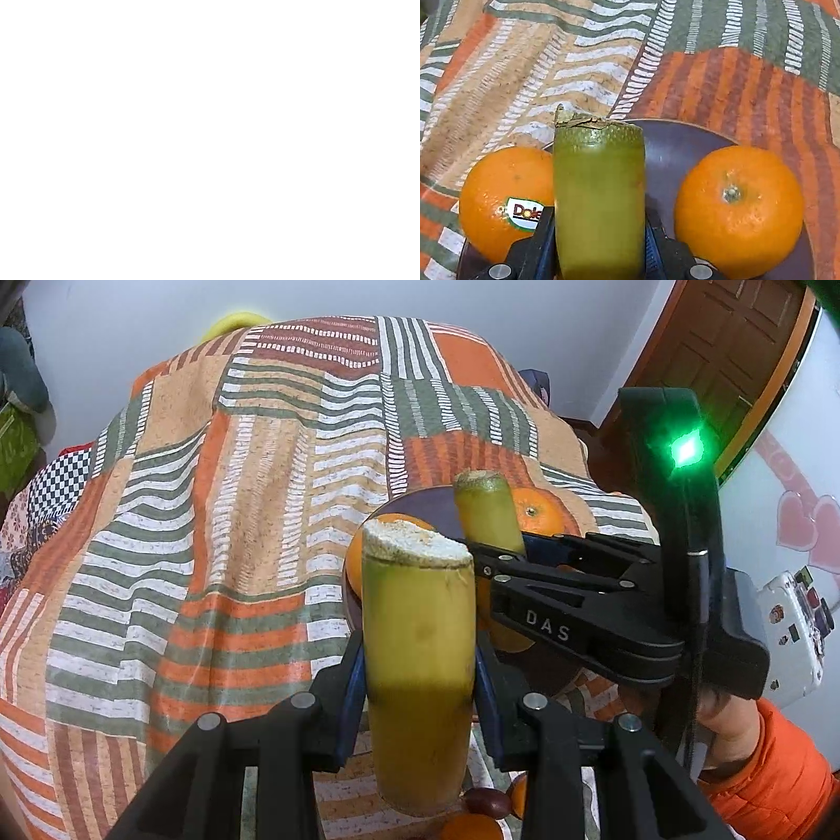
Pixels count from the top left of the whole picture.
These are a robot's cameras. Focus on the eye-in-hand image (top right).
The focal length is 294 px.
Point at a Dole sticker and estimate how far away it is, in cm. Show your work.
Position in the image: (525, 214)
Opposite edges: (518, 227), (526, 198)
Span in pixels = √((526 - 518)² + (227 - 198)²) = 30 px
Physical span ≈ 1.3 cm
Distance = focal length · physical span / span in pixels = 294 · 1.3 / 30 = 12.7 cm
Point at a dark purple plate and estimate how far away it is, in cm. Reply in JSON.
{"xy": [788, 276], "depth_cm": 11.0}
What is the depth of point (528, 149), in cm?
15.0
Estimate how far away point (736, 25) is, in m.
0.234
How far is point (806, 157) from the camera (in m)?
0.161
